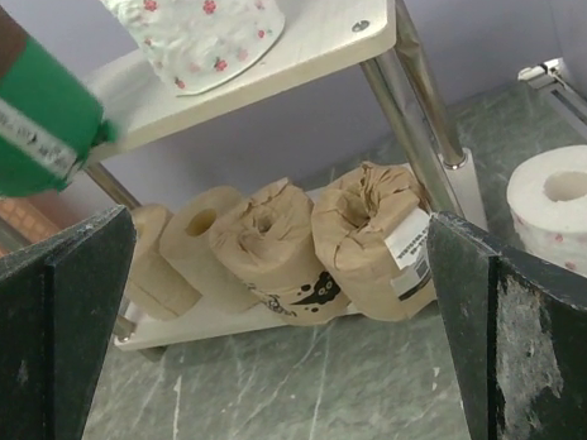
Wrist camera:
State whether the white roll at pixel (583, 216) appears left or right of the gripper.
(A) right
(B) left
A
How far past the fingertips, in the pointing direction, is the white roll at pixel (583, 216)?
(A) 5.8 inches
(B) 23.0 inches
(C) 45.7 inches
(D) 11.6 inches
A
